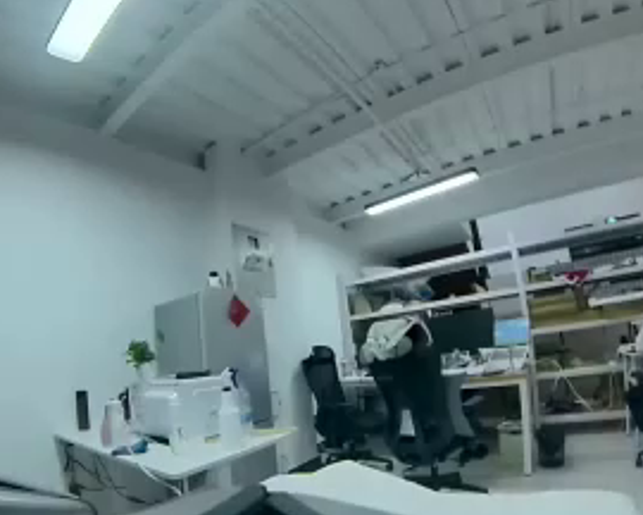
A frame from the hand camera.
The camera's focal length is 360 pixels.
How far into the scene is pixel 282,332, counting from the camera (metres)? No need to be exact.
2.8
What depth does the camera see pixel 191,268 at (metres)? No need to be exact.
2.5
Please report the distance between the lens and pixel 101,5. Measure in metres. No need to be exact.
1.1
whats closer to the camera pixel 129,475 or pixel 196,432
pixel 196,432
Guess how far pixel 572,115 is from the lens. Measure in metres. No need to be exact.
3.0
What's the z-distance of pixel 425,382 from the camera (metres)? No need to be exact.
1.9
